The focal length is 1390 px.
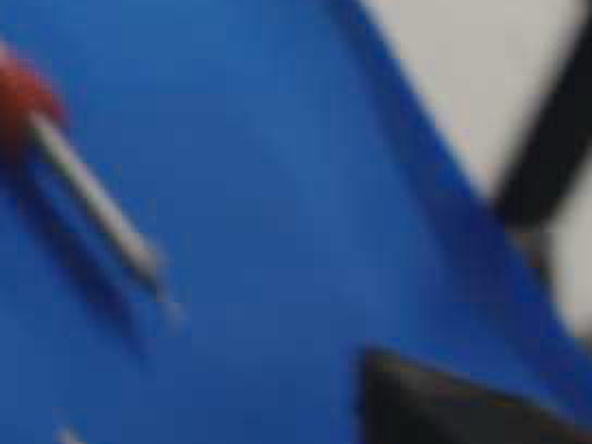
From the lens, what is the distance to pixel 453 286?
1.581 ft

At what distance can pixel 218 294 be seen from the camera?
1.476 ft

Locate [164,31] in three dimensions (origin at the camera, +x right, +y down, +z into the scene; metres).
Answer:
(-0.050, -0.072, 0.526)

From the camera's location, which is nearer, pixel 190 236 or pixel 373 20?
pixel 190 236

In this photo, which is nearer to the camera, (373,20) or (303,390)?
(303,390)

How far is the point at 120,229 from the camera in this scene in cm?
42.9

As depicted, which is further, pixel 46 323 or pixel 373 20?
pixel 373 20

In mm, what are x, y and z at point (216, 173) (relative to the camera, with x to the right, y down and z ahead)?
(-28, -17, 486)

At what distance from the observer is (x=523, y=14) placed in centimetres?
65.5

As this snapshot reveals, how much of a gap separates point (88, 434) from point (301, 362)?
7.7cm

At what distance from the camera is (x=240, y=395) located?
16.57 inches

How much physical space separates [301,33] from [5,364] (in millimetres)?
204

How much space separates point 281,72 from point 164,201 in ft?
0.286

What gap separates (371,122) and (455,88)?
80mm

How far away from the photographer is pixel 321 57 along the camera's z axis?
54.4cm

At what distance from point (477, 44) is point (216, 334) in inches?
9.53

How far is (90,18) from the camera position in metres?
0.518

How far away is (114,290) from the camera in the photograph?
43.9 cm

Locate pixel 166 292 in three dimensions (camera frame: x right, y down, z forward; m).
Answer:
(-0.041, 0.023, 0.445)

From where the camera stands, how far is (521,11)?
65.5cm

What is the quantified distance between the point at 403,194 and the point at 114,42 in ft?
0.392
